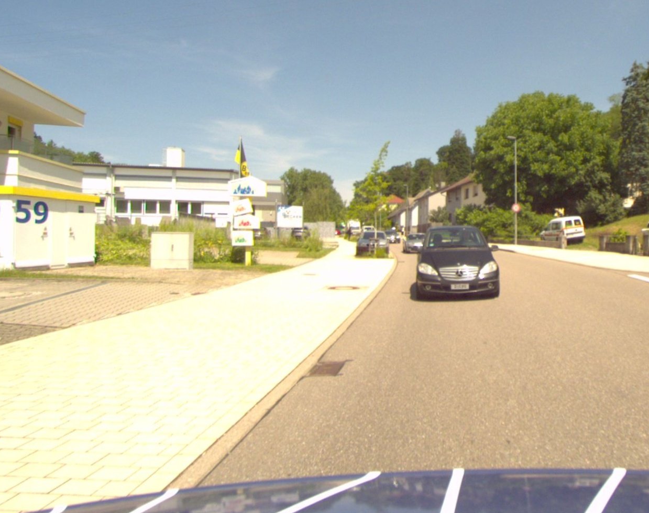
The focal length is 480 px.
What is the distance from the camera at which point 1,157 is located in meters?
24.1

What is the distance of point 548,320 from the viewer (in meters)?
7.49

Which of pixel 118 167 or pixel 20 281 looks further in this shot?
pixel 118 167

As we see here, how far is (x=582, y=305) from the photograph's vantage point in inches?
335

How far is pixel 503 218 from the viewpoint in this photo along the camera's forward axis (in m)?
37.9

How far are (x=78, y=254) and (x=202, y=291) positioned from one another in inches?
206

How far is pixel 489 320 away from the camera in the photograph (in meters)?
7.94

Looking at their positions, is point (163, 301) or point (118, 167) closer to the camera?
point (163, 301)

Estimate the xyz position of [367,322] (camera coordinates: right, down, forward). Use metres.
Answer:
(0.88, 1.16, 8.64)

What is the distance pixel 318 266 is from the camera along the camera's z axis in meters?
20.2

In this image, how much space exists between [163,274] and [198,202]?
3881 cm

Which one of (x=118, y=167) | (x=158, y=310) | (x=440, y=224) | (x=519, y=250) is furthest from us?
(x=440, y=224)

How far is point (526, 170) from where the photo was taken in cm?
3844

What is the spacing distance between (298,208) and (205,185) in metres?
17.6

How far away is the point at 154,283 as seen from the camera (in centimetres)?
1368

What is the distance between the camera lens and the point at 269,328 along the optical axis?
815 cm

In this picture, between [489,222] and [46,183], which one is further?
[489,222]

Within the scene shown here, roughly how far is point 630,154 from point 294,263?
2894 cm

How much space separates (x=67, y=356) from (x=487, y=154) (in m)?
39.8

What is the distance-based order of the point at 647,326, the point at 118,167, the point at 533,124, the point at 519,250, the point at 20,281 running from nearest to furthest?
the point at 647,326
the point at 20,281
the point at 519,250
the point at 533,124
the point at 118,167

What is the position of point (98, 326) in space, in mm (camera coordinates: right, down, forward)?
(-3260, 1060, 8813)

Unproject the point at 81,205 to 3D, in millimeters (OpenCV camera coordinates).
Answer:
(-6461, -1536, 16153)

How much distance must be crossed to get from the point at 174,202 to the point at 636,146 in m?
41.7
